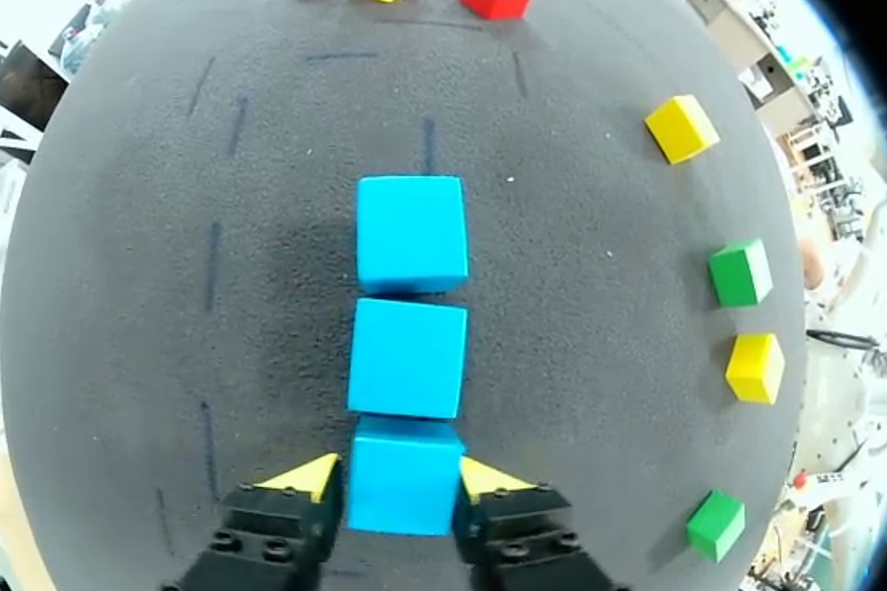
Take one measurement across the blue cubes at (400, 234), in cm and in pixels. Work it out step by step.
Physical size ≈ 3.0 cm
Edges: (356, 234), (466, 234)
Size in the image = 466 − 356 = 110 px
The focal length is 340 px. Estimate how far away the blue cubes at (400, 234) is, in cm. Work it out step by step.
Depth = focal length × physical size ÷ size in the image = 340 × 3.0 ÷ 110 = 9.3 cm
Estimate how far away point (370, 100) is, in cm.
11.9
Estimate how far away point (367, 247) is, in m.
0.087
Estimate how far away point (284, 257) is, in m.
0.116
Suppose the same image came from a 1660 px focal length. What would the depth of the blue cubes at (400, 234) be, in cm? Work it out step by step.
Depth = focal length × physical size ÷ size in the image = 1660 × 3.0 ÷ 110 = 45.3 cm
